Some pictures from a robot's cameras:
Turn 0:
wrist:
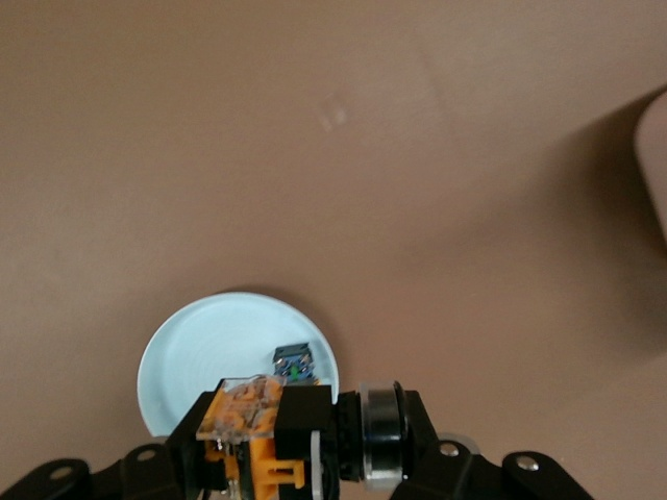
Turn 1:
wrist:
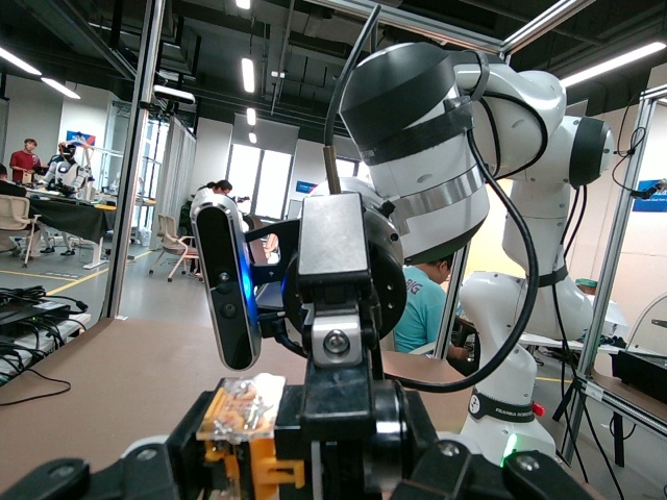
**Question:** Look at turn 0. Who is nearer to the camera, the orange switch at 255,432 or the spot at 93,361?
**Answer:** the orange switch at 255,432

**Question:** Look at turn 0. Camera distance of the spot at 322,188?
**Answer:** 37.2 centimeters

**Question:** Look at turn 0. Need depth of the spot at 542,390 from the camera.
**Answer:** 41.7 centimeters

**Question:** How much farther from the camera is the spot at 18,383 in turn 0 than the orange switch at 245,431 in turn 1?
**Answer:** 26.0 centimeters

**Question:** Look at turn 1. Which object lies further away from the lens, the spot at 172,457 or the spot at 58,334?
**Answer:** the spot at 58,334

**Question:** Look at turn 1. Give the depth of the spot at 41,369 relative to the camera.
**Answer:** 89.7 centimeters

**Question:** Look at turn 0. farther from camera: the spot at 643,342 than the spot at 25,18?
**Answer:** yes

